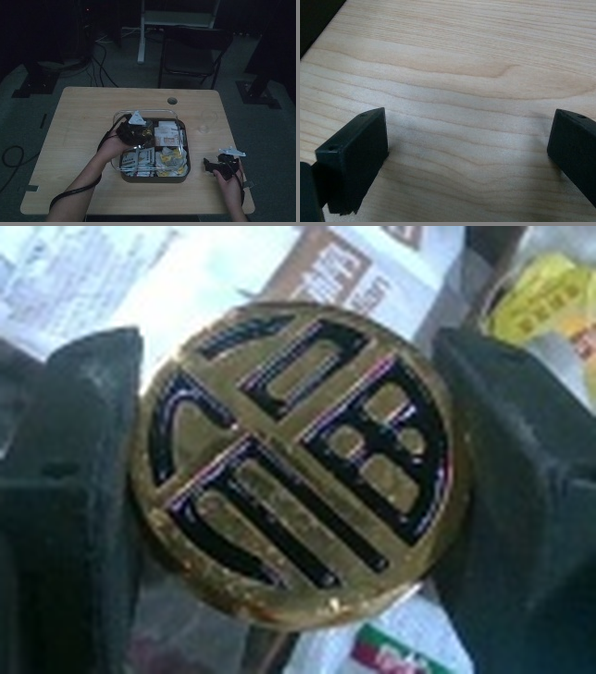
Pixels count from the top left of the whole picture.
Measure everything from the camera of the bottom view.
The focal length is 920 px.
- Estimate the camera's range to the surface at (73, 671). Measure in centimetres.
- About 7.8 centimetres
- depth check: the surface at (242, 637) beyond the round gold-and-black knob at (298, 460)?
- Yes
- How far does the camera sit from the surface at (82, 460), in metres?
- About 0.078 metres
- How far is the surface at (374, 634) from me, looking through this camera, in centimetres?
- About 17.7 centimetres
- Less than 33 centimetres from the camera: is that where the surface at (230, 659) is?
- Yes
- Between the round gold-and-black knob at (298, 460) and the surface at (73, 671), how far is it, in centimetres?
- About 3.1 centimetres
